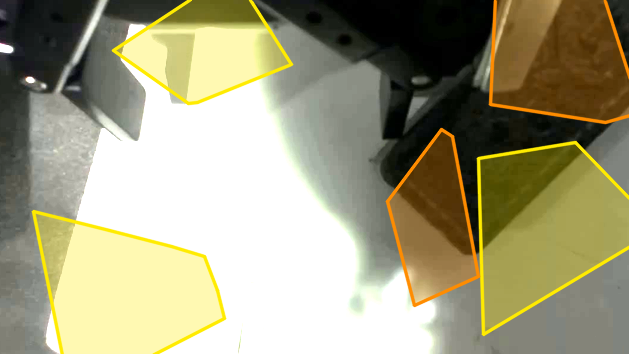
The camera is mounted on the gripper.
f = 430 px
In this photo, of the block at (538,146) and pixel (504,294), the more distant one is pixel (504,294).
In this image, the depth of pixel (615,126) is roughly 16.6 cm.
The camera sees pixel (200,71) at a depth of 18.0 cm.
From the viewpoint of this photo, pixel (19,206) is 26.6 cm away.
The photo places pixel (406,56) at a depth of 10.0 cm.
